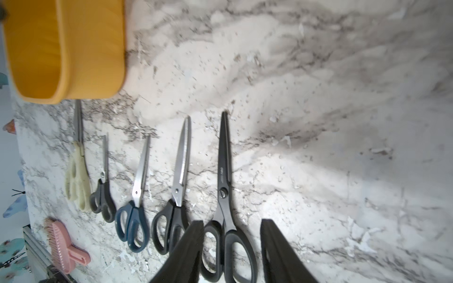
Decreasing the gripper's distance from the yellow-orange plastic storage box at x=65, y=36 requires a lateral move to the left.
the depth move for the smaller dark-handled scissors at x=136, y=220 to reach the yellow-orange plastic storage box at x=65, y=36, relative to the camera, is closer
Sliding the yellow-orange plastic storage box at x=65, y=36 over to the smaller dark-handled scissors at x=136, y=220 would move it in the image in this vertical direction: down.
To place the smaller dark-handled scissors at x=136, y=220 at the yellow-orange plastic storage box at x=65, y=36, the robot would have to move it horizontally to the left in the image.
